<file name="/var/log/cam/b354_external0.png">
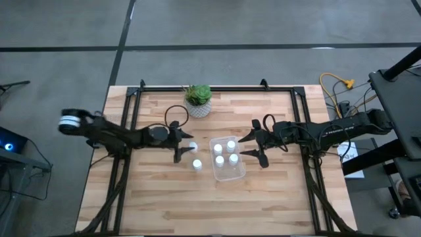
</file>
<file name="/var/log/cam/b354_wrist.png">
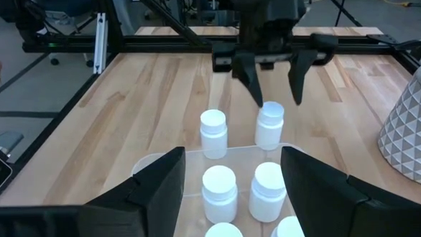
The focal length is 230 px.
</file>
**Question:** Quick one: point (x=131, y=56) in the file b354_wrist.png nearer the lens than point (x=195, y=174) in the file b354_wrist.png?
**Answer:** no

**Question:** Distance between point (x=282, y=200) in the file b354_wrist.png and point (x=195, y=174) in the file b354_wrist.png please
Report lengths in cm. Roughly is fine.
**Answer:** Measured in 3D, the distance from point (x=282, y=200) in the file b354_wrist.png to point (x=195, y=174) in the file b354_wrist.png is 14 cm.

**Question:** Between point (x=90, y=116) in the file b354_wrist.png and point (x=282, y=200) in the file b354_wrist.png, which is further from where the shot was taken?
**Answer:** For point (x=282, y=200) in the file b354_wrist.png versus point (x=90, y=116) in the file b354_wrist.png, the deeper object is point (x=90, y=116) in the file b354_wrist.png.

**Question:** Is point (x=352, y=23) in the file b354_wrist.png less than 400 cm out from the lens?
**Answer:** yes

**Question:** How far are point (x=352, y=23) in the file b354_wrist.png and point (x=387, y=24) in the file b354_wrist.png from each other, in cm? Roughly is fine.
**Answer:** Going straight from point (x=352, y=23) in the file b354_wrist.png to point (x=387, y=24) in the file b354_wrist.png covers 40 cm.

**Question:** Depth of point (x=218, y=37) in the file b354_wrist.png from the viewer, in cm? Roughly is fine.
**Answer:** The distance from the camera to point (x=218, y=37) in the file b354_wrist.png comes out to 65 cm.

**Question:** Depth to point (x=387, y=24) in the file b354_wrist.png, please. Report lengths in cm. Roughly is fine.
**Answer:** Point (x=387, y=24) in the file b354_wrist.png has a depth from the camera of 282 cm.

